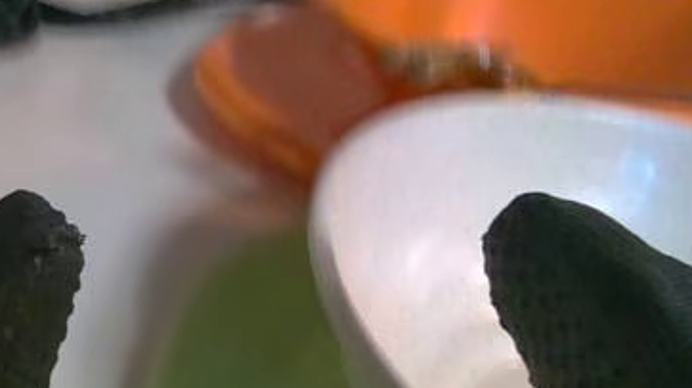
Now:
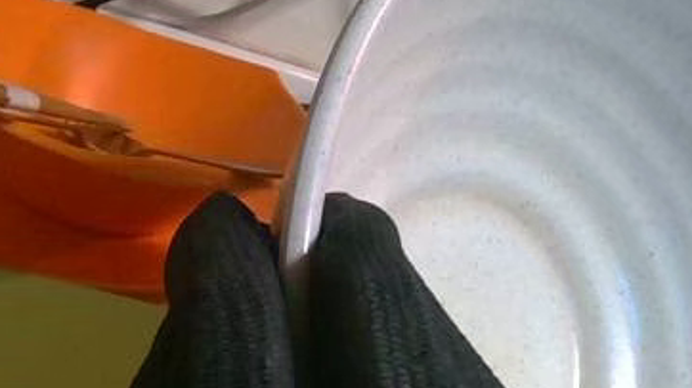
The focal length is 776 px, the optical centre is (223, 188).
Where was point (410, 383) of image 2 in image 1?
on the gripper
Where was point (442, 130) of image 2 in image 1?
out of view
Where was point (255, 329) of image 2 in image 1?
on the gripper
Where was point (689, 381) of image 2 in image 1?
out of view
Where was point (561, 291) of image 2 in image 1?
out of view
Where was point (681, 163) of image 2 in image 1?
out of view
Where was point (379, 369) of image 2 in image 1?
on the gripper
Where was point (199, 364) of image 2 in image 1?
on the gripper
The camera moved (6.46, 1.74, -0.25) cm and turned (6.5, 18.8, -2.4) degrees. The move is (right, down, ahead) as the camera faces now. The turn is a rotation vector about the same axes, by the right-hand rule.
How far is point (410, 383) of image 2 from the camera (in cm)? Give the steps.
In image 1: it moves with the camera, so can't triangulate
Estimated depth ≈ 6.3 cm
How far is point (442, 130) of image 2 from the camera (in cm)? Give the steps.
In image 1: out of view, so can't triangulate
Estimated depth ≈ 15.6 cm
